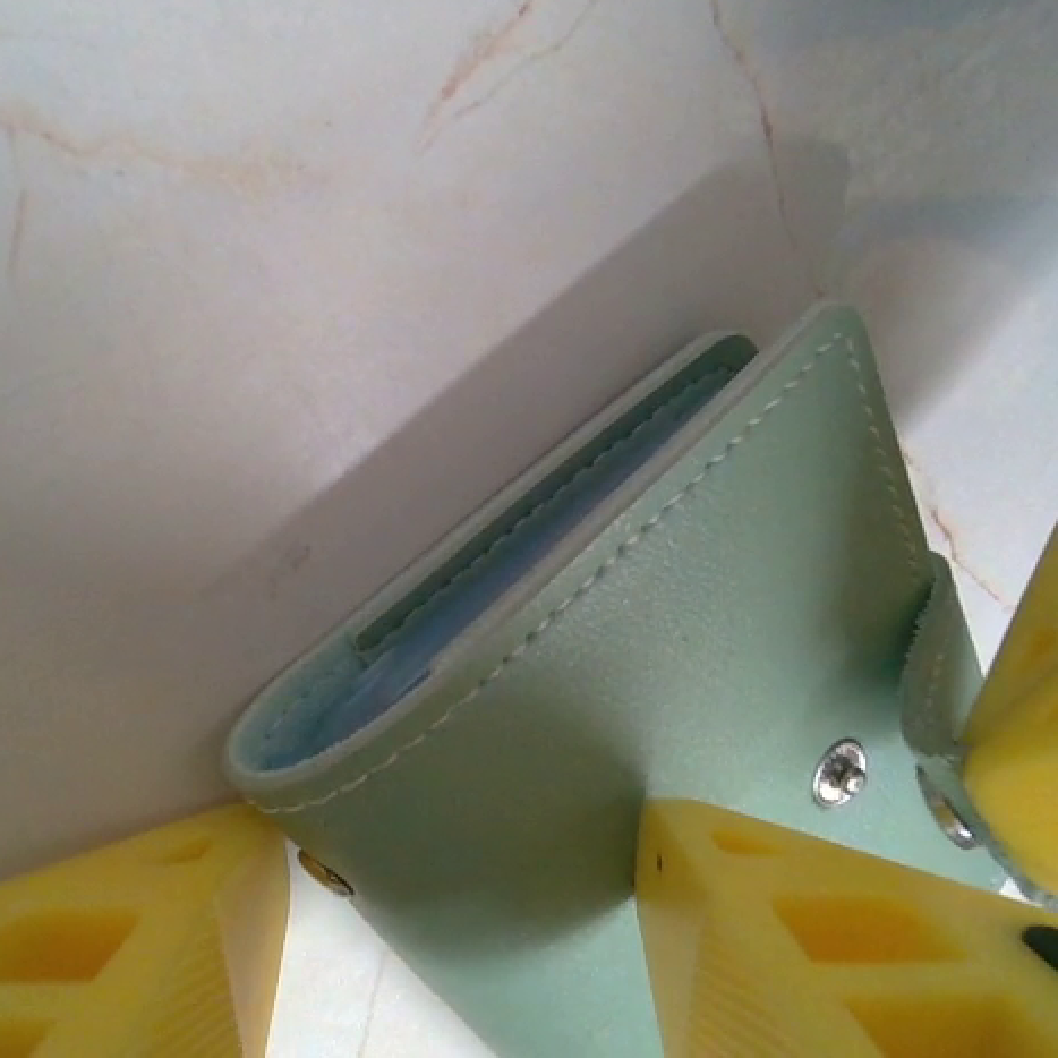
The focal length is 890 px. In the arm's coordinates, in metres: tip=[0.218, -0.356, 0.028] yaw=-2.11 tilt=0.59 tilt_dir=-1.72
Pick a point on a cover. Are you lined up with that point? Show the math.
Cover: at (673, 651)
Spot straight below the gripper: (462, 844)
Gap right in the image ≈ 0.020 m
Gap up in the image ≈ 0.020 m
Image right, in the arm's axes = (cos(yaw), sin(yaw)) = (cos(-2.11), sin(-2.11)) = (-0.513, -0.858)
Image up, in the arm's axes = (-sin(yaw), cos(yaw)) = (0.858, -0.513)
Move = gap right * image right + gap up * image up = 0.020 * (-0.513, -0.858) + 0.020 * (0.858, -0.513) = (0.007, -0.027) m
New position = tip + move = (0.218, -0.356) + (0.007, -0.027) = (0.225, -0.383) m
Distance to move = sqrt(0.007^2 + (-0.027)^2) = 0.028 m
Lined up (within 0.02 m)? 0.028 >= 0.02, so no
